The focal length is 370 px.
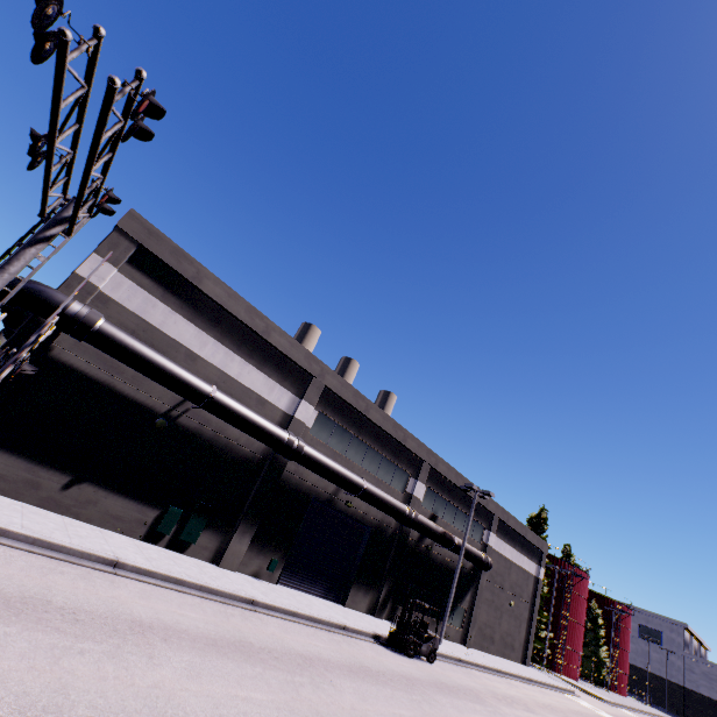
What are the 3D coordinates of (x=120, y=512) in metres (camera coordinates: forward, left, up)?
(14.18, 9.13, -5.94)

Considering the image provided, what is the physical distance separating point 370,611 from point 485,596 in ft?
44.6

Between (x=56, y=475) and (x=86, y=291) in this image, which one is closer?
(x=56, y=475)

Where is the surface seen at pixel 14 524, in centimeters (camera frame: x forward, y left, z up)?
(986, 919, -445)

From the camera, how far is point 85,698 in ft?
16.5

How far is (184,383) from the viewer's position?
1478 cm

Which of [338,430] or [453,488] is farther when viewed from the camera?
[453,488]

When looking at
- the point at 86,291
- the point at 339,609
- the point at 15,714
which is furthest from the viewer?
the point at 339,609

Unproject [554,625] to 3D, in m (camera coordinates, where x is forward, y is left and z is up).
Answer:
(44.99, -23.89, -32.63)

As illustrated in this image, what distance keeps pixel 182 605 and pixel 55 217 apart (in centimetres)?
1224

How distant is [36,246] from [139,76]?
7.24 metres

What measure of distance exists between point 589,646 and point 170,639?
69356mm

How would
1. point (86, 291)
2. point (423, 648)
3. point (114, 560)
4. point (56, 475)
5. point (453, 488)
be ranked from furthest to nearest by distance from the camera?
point (453, 488) → point (423, 648) → point (86, 291) → point (56, 475) → point (114, 560)

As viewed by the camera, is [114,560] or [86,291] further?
[86,291]

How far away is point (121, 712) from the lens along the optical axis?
5.07m

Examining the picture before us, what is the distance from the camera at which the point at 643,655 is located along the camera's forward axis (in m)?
76.2

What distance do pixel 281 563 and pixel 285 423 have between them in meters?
6.96

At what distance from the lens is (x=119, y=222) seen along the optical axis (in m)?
14.8

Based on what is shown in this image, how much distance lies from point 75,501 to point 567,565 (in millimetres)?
54254

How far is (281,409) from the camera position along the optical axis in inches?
757

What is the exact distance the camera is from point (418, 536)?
83.6 feet

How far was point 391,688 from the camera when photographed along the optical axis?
445 inches

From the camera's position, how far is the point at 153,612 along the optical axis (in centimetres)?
893
